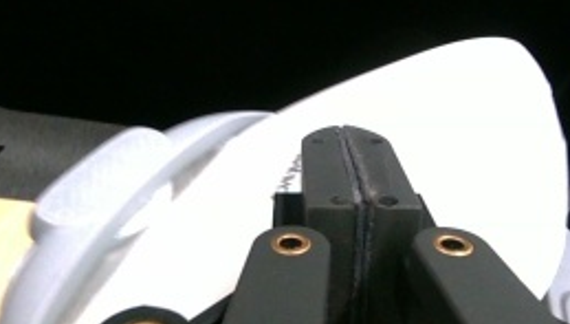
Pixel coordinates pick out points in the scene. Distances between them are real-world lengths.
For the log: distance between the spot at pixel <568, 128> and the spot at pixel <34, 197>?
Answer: ~154 cm
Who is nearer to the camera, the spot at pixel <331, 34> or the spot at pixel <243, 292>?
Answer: The spot at pixel <243, 292>
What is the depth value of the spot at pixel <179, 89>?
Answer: ~143 cm
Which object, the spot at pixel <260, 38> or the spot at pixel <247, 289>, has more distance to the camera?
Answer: The spot at pixel <260, 38>
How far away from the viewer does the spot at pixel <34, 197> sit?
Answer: ~141 cm
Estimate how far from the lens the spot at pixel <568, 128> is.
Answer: ~130 cm
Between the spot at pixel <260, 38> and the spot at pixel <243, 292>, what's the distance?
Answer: ~127 cm
